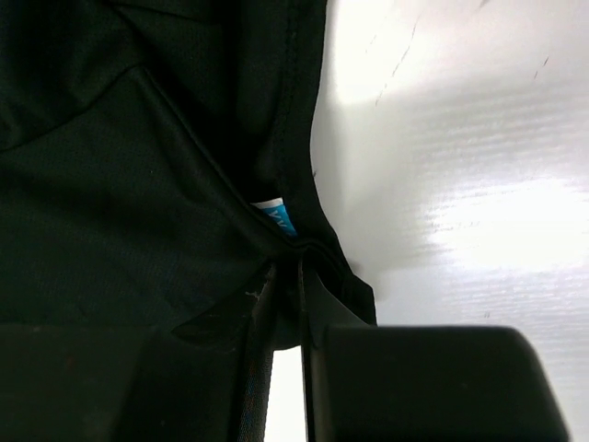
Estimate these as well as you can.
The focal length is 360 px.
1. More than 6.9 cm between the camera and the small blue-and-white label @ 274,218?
yes
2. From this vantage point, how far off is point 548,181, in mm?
125
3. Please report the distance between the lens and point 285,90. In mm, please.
122
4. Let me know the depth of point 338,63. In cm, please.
11.9
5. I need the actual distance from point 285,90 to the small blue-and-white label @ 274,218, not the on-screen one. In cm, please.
4.8
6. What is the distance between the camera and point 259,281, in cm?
11.5
